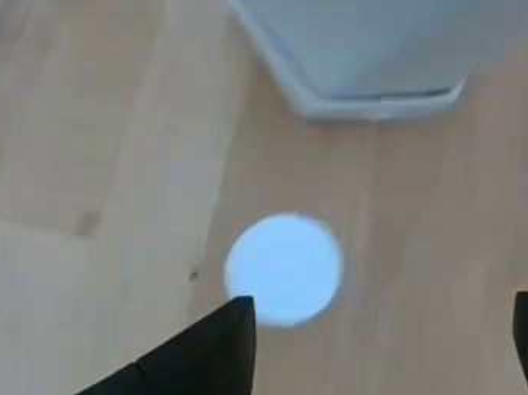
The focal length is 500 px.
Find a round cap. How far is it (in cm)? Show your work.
Position in the image: (285, 256)
Edge pixels: (246, 230), (324, 307)
Size in pixels = sqrt((324 - 246)**2 + (307 - 230)**2) = 110 px
True size ~ 3.6 cm
Distance = focal length * true size / size in pixels = 500 * 3.6 / 110 = 16.4 cm
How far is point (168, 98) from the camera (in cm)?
23.7
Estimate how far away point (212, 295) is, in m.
0.226
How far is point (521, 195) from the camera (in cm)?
26.9
